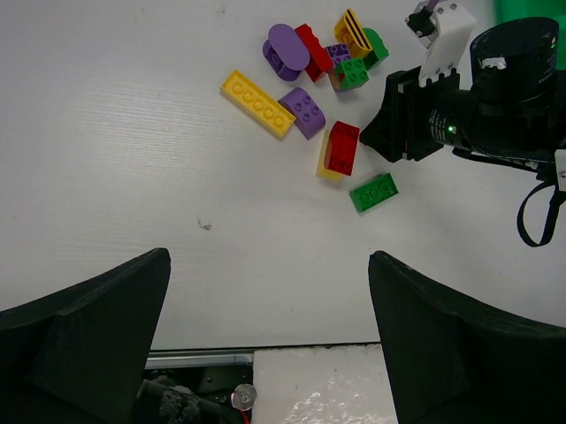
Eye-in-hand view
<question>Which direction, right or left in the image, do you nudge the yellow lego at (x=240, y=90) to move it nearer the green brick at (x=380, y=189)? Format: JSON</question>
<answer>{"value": "right"}</answer>
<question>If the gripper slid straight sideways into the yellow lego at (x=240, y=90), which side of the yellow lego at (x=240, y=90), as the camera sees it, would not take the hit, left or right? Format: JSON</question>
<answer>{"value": "left"}</answer>
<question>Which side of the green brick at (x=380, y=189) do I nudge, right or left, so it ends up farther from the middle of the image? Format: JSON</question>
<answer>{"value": "left"}</answer>
